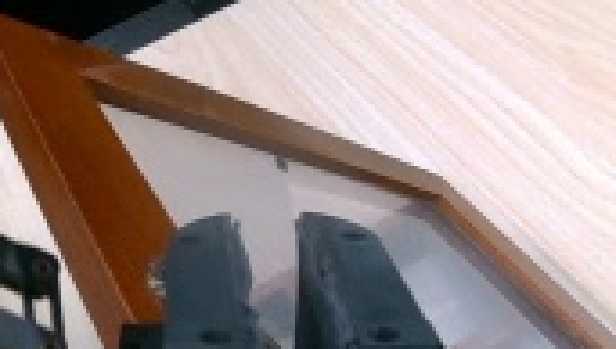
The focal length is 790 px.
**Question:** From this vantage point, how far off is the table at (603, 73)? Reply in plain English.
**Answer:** Along the camera's viewing axis, the table at (603, 73) is 43.2 centimetres out.

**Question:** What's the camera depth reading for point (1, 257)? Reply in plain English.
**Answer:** The distance from the camera to point (1, 257) comes out to 19.4 centimetres.

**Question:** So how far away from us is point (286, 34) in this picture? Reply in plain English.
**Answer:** The estimated depth of point (286, 34) from the camera is 50.6 centimetres.

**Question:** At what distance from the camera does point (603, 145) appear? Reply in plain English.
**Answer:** The depth of point (603, 145) is 39.6 centimetres.

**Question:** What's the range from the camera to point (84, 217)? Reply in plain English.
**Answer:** Along the camera's viewing axis, point (84, 217) is 13.6 centimetres out.

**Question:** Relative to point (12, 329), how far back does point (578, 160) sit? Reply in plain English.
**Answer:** The distance from the camera to point (578, 160) exceeds that to point (12, 329) by 20.3 centimetres.

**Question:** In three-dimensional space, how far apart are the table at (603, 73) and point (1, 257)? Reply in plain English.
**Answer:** The vector from the table at (603, 73) to point (1, 257) has a length of 33.7 centimetres.

